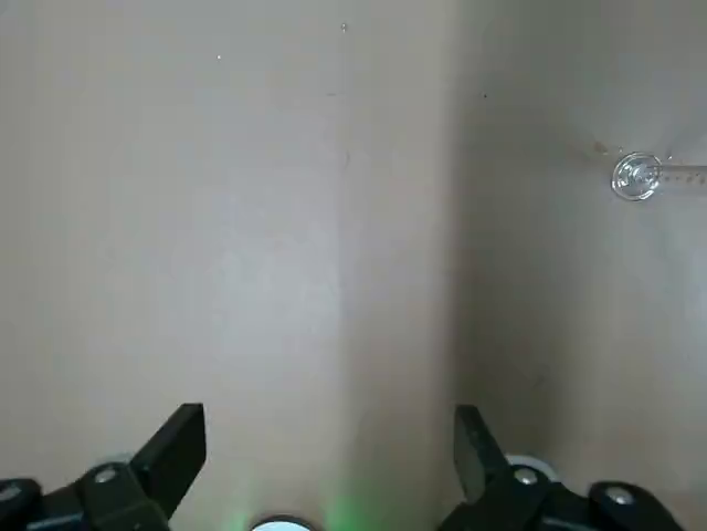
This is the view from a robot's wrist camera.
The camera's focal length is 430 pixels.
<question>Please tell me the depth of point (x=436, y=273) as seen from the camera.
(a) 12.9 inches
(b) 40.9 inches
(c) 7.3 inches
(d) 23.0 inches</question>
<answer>(d) 23.0 inches</answer>
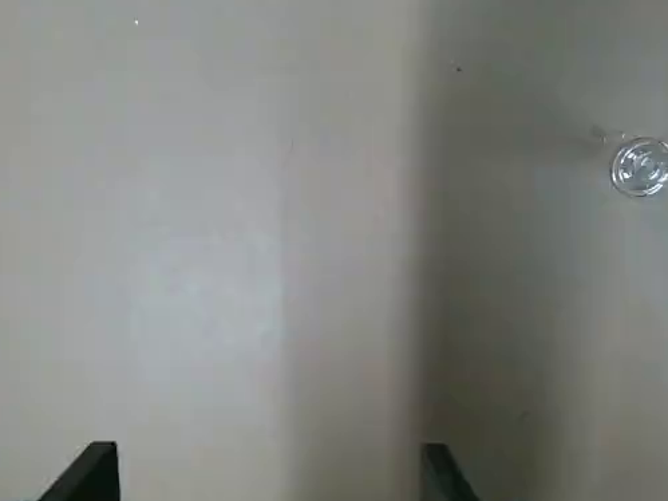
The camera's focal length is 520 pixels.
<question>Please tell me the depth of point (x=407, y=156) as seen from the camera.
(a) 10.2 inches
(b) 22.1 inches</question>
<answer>(b) 22.1 inches</answer>
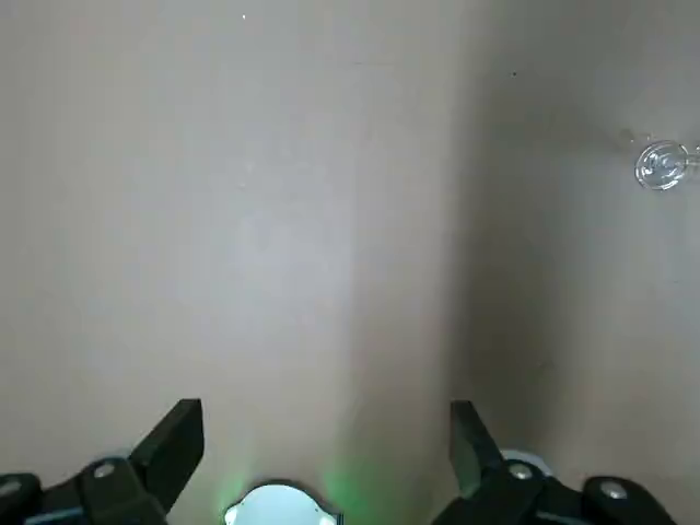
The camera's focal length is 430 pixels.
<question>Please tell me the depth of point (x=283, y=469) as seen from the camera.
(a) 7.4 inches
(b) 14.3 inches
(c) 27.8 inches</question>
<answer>(c) 27.8 inches</answer>
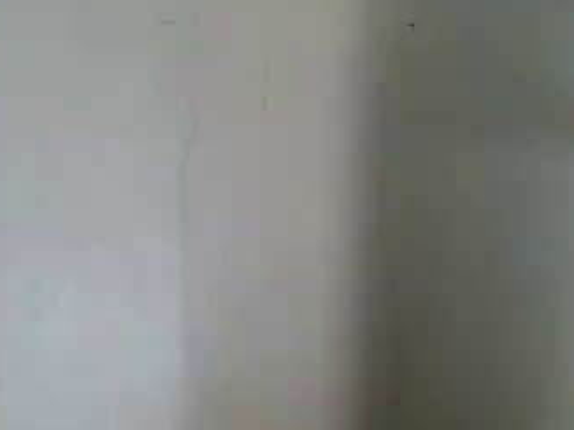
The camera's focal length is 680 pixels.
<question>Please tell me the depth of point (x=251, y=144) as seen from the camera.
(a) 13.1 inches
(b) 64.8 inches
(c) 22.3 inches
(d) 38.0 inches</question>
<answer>(c) 22.3 inches</answer>
